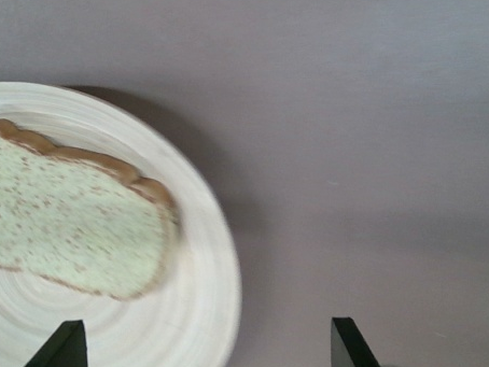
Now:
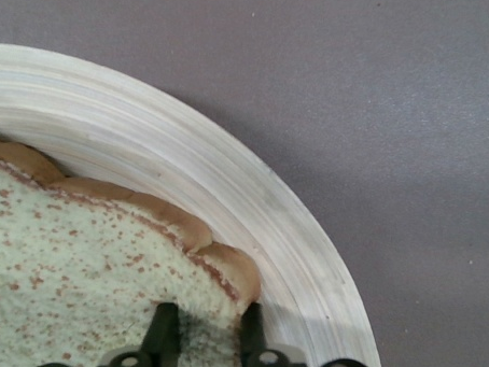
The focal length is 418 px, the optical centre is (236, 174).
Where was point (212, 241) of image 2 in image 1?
[137, 176]
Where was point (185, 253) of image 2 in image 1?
[121, 184]
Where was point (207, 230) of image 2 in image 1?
[134, 171]
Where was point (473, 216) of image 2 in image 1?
[302, 148]
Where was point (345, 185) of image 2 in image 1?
[222, 135]
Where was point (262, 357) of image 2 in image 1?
on the gripper
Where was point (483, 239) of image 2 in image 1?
[309, 161]
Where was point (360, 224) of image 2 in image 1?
[234, 157]
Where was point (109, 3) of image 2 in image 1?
[69, 36]
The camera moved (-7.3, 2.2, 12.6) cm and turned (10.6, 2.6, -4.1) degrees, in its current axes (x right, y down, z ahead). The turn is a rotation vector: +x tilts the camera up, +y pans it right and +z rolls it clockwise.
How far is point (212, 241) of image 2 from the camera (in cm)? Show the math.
Match in image 1: (137, 176)
Lens distortion: small
With the camera's turn undone = (137, 176) rotated by (-10.6, -2.6, 4.1) degrees = (112, 247)
Disparity in x = 112 - 212 = -100 px
Pixels from centre = 112 - 236 = -124 px
Depth = (focal length * move right - pixels from centre * move ahead) / disparity = (418 * (-7.3) - (-124) * 12.6) / (-100) = (-3051.4 - (-1562.4)) / (-100) = -1489 / (-100) = 14.9 cm
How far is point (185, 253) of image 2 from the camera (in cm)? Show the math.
Match in image 1: (121, 184)
Lens distortion: small
With the camera's turn undone = (121, 184) rotated by (-10.6, -2.6, 4.1) degrees = (94, 254)
Disparity in x = 94 - 185 = -91 px
Pixels from centre = 94 - 236 = -142 px
Depth = (focal length * move right - pixels from centre * move ahead) / disparity = (418 * (-7.3) - (-142) * 12.6) / (-91) = (-3051.4 - (-1789.2)) / (-91) = -1262.2 / (-91) = 13.9 cm
